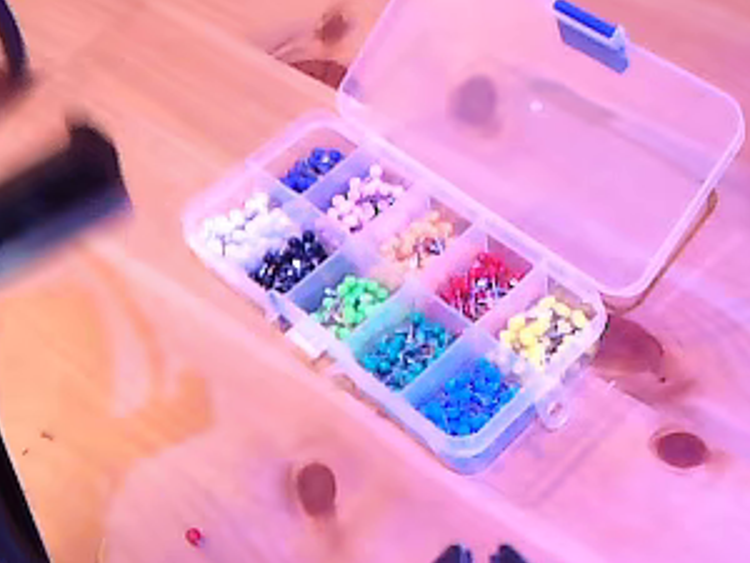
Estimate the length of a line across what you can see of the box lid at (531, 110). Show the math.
True size ≈ 12.5 cm
Edge pixels: (383, 18), (699, 214)
Size in pixels = √((699 − 383)² + (214 − 18)²) = 372 px
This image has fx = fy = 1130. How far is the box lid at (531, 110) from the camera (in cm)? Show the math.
Distance = focal length × true size / size in pixels = 1130 × 12.5 / 372 = 38.0 cm
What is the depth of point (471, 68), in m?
0.401
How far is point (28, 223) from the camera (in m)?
0.209
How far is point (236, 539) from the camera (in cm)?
31.0
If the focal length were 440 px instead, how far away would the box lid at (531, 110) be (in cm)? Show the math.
Distance = focal length × true size / size in pixels = 440 × 12.5 / 372 = 14.8 cm
